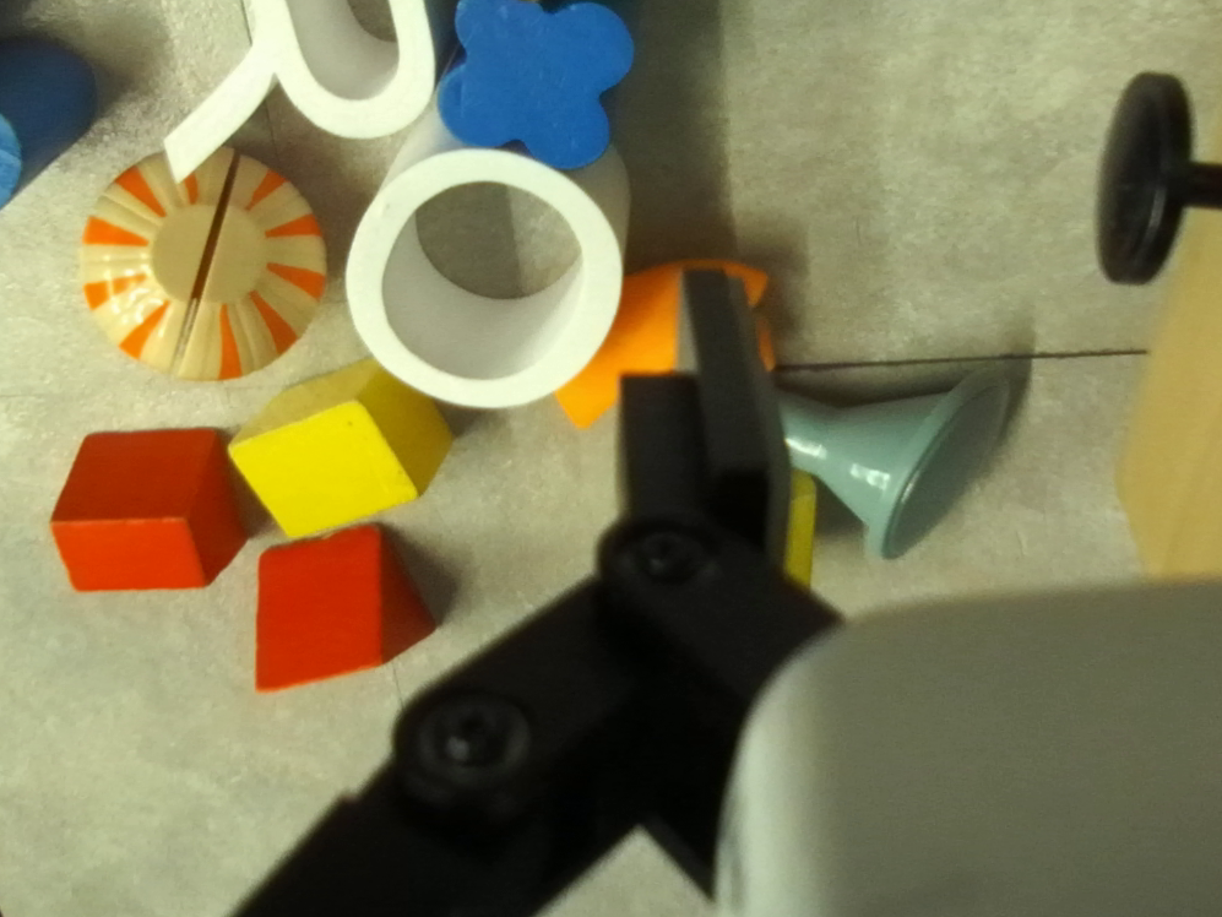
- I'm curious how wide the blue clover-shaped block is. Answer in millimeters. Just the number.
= 30
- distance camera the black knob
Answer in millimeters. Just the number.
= 183
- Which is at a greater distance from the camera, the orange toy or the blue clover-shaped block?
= orange toy
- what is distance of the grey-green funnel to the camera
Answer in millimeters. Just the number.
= 304
